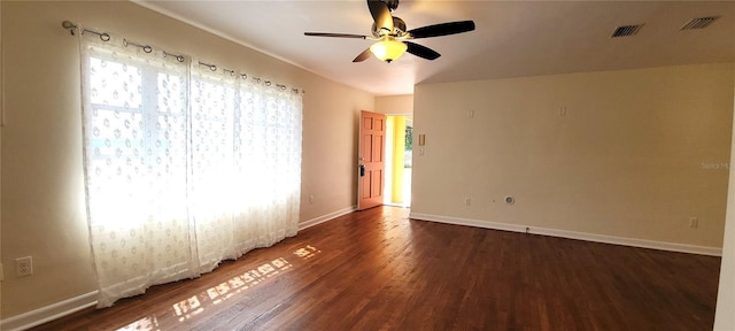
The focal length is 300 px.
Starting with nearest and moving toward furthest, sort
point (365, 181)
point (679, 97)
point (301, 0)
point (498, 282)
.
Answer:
1. point (301, 0)
2. point (498, 282)
3. point (679, 97)
4. point (365, 181)

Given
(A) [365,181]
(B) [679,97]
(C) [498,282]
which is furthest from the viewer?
(A) [365,181]

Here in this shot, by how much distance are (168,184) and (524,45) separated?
378cm

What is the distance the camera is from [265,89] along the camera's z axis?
3652 mm

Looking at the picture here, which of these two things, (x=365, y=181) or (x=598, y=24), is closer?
(x=598, y=24)

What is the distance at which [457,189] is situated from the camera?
513 centimetres

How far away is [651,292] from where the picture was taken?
2730 mm

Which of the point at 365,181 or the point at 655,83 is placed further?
the point at 365,181

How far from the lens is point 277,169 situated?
3861 millimetres

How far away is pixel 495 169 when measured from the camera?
4.84m

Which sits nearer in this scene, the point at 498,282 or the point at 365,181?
the point at 498,282

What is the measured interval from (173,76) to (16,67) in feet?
3.06

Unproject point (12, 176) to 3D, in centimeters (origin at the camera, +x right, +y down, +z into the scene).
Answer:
(-227, 7, 193)

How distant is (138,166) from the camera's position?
246cm

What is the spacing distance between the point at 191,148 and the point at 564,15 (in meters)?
3.49

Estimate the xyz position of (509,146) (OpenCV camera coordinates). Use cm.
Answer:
(223, -30, 475)

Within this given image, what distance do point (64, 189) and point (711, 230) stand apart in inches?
262

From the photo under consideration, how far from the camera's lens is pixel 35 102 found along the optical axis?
1999mm

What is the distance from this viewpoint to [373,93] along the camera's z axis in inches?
248

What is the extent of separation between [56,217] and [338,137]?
370cm

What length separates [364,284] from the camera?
2771 millimetres

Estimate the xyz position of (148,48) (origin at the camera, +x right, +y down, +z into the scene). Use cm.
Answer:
(-180, -96, 248)

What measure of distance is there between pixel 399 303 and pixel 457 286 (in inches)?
25.8
